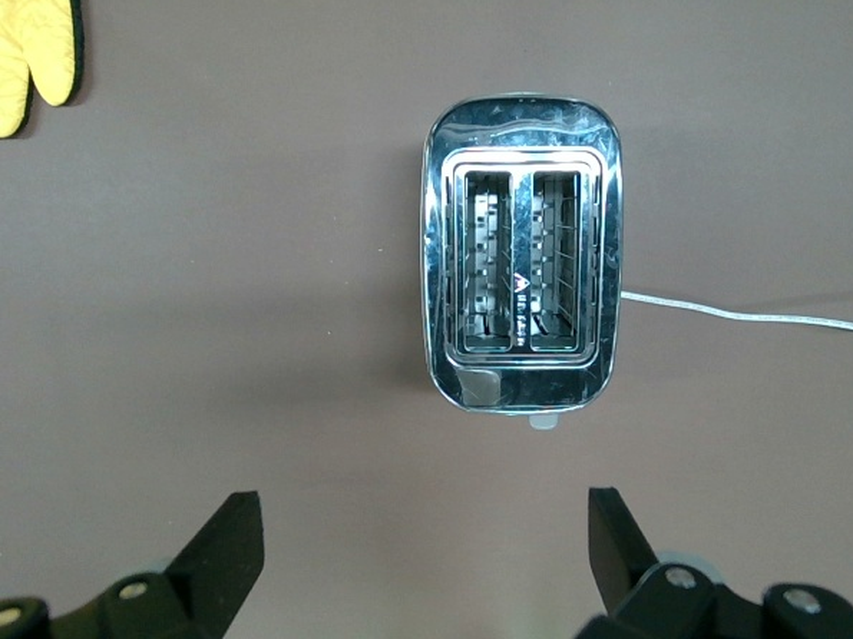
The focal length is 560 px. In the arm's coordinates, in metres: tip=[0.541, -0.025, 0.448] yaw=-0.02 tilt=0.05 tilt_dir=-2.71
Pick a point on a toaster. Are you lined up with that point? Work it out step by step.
Toaster: at (523, 288)
Where the gripper would land: (459, 326)
Offset right in the image: about 0.049 m
Offset up in the image: about 0.028 m
Image right, in the arm's axes = (cos(yaw), sin(yaw)) = (cos(-0.02), sin(-0.02)) = (1.000, -0.020)
Image up, in the arm's axes = (-sin(yaw), cos(yaw)) = (0.020, 1.000)
Move = offset right * image right + offset up * image up = 0.049 * (1.000, -0.020) + 0.028 * (0.020, 1.000) = (0.050, 0.027) m
New position = tip + move = (0.541, -0.025) + (0.050, 0.027) = (0.591, 0.002) m
Distance to move = sqrt(0.050^2 + 0.027^2) = 0.057 m
Lined up (within 0.02 m)? 0.057 >= 0.02, so no
